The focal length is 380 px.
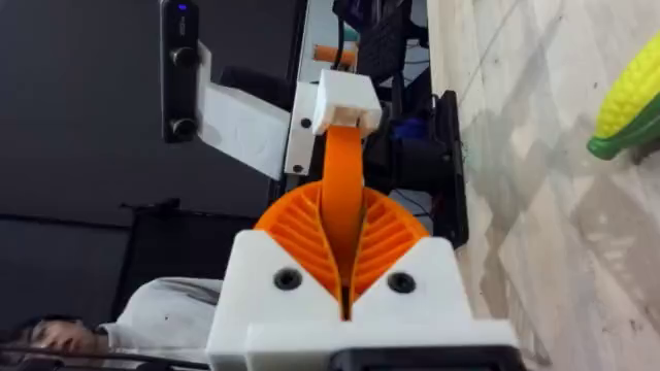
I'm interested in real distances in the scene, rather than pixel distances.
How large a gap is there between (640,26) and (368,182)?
0.261 m

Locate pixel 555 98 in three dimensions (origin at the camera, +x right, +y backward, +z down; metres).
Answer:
(0.167, -0.286, -0.062)

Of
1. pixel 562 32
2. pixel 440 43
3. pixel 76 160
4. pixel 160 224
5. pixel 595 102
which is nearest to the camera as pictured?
pixel 595 102

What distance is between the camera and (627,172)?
0.712 feet

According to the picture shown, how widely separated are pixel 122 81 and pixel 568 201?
8.875 feet

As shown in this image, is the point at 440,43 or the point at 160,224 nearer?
the point at 440,43

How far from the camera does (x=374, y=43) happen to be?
0.991 m

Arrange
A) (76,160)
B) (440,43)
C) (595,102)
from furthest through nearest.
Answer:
(76,160)
(440,43)
(595,102)

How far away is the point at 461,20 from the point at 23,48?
2918 millimetres

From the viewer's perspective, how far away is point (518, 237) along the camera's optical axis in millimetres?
312

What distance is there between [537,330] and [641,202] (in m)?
0.121

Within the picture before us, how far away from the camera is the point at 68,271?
82.89 inches

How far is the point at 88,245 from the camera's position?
84.91 inches

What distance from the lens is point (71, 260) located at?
2.126 meters

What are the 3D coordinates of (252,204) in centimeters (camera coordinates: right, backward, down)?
(-49.6, -227.4, 14.7)

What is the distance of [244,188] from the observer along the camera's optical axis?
229.6cm

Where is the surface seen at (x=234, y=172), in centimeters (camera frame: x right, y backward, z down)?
(-61.3, -231.6, -4.7)

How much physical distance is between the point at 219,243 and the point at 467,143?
1791mm

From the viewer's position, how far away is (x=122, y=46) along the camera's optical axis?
2455 millimetres

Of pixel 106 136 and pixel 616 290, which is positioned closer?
pixel 616 290

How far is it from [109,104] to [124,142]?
0.274m

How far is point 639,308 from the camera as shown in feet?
0.655

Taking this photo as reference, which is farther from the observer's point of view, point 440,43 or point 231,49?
point 231,49
